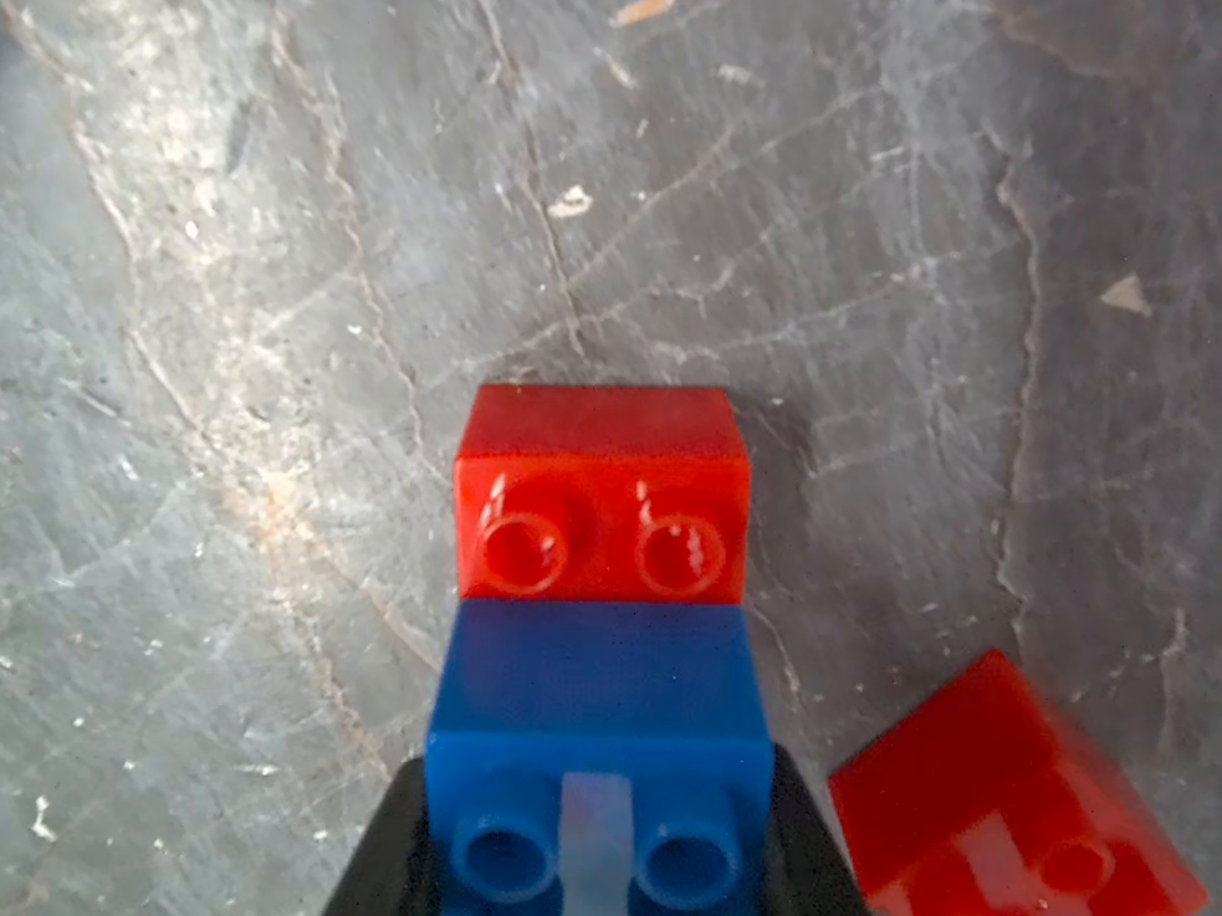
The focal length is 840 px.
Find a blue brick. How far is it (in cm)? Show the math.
Location: (582, 687)
Edge pixels: (429, 809), (765, 820)
Size in the image = sqrt((765 - 429)**2 + (820 - 809)**2) = 336 px
Real size ~ 3.1 cm
Distance from the camera = focal length * real size / size in the image = 840 * 3.1 / 336 = 7.8 cm
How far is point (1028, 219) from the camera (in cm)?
9.8
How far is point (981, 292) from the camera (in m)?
0.10
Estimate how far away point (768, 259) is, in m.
0.10
